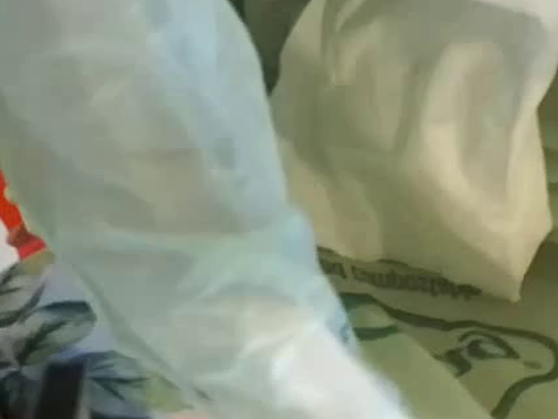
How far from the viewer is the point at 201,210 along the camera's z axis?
16.4 cm

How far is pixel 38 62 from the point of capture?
0.160 meters

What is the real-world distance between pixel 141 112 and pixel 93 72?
0.39 inches

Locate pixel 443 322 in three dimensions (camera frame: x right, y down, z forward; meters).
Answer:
(0.053, 0.037, 0.319)

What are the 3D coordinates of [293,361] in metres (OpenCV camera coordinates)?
(0.002, 0.027, 0.172)

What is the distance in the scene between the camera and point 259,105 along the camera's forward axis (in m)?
0.173

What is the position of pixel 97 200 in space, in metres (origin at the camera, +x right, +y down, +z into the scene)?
(-0.032, -0.002, 0.168)

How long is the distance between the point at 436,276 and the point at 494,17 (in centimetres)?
9.8

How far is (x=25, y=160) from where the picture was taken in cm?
17.4

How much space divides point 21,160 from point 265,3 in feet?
0.640

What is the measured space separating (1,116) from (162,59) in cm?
3.6

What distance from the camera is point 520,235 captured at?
306 mm

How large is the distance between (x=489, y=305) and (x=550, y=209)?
3.9 centimetres

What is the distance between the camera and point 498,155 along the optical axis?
292 mm

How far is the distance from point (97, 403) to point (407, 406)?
0.716 ft

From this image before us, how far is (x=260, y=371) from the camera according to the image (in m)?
0.173

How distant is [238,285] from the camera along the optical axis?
167mm

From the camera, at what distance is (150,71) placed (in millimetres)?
158
